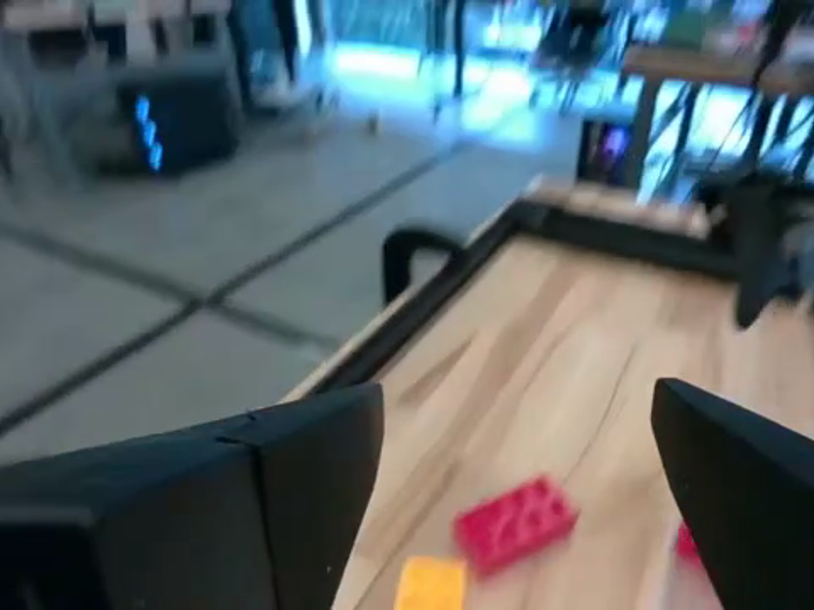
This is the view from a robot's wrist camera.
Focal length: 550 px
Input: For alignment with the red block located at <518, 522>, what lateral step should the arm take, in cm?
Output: Right by 1.8 cm.
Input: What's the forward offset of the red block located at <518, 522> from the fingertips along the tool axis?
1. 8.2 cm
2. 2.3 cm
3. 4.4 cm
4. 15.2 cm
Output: 4
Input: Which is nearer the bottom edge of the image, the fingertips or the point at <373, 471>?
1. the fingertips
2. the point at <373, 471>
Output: 2
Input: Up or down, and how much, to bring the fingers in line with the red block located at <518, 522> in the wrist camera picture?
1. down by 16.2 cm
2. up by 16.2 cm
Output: 1
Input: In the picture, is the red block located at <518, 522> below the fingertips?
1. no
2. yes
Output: 2
